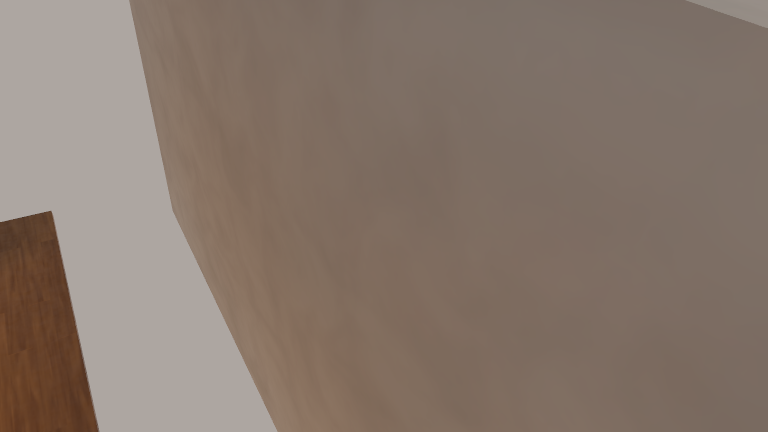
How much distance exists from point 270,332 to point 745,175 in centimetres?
207.3

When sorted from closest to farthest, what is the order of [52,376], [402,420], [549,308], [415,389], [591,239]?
[591,239] → [549,308] → [415,389] → [402,420] → [52,376]

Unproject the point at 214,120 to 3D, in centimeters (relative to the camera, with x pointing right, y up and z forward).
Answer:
(-71.5, 40.3, 202.7)

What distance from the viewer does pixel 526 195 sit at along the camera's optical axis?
66.4cm

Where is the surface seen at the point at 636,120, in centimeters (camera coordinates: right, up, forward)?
(26.6, 10.1, 50.6)

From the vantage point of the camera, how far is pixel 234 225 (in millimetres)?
2254

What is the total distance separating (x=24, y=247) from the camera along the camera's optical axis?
3615 millimetres

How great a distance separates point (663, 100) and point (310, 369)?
1623 millimetres

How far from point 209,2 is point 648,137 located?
1.571 m

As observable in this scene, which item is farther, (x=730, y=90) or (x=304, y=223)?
(x=304, y=223)

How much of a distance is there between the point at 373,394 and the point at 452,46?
100.0 cm

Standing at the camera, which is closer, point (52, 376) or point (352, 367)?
point (352, 367)

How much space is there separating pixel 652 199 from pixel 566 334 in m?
0.244

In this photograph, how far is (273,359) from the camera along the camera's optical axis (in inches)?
92.11

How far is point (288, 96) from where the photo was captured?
1280 mm

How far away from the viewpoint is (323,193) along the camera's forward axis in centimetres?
126.1

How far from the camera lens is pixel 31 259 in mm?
3535

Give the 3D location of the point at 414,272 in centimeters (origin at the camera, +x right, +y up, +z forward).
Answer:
(6.2, -11.5, 97.8)

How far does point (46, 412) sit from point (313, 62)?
2.788 m

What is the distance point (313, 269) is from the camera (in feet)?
4.889

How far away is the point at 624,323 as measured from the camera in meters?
0.587

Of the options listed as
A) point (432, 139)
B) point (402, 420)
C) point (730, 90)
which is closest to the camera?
point (730, 90)

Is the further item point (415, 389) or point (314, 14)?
point (415, 389)
